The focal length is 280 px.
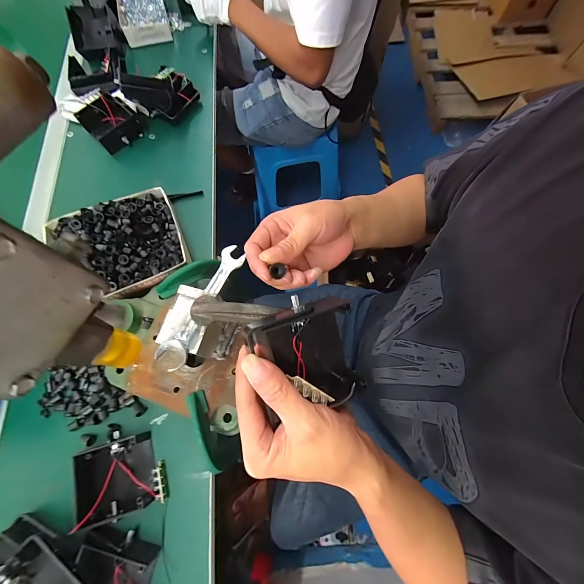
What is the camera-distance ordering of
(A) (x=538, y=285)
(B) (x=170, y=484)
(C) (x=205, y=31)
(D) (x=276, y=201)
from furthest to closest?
(D) (x=276, y=201) → (C) (x=205, y=31) → (B) (x=170, y=484) → (A) (x=538, y=285)

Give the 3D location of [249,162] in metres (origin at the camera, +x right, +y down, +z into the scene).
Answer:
(-0.156, -0.469, 1.012)

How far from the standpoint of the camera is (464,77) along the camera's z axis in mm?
1520

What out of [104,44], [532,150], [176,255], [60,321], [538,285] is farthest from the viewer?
[104,44]

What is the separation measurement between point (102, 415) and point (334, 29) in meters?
0.73

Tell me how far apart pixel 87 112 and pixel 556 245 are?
0.75 metres

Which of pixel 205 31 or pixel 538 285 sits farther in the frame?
pixel 205 31

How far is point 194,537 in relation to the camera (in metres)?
0.37

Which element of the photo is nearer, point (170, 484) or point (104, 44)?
point (170, 484)

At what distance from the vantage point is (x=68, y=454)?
0.38m

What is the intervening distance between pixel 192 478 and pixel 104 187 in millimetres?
557

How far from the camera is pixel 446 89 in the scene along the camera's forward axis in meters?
1.47

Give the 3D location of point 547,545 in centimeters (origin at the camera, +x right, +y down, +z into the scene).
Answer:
(17.4, 17.3, 19.0)

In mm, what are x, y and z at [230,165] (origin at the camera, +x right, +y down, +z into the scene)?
(-222, -460, 1011)

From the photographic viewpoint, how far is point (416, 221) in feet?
1.24

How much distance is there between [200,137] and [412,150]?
4.239 feet

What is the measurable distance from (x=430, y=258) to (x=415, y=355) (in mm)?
111

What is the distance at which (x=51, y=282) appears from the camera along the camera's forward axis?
13.5 centimetres

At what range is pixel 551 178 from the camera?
0.672 feet

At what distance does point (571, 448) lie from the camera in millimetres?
171

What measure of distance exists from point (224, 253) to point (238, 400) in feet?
0.63

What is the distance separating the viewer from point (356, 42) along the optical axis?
2.078 ft

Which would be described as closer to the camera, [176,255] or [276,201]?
[176,255]
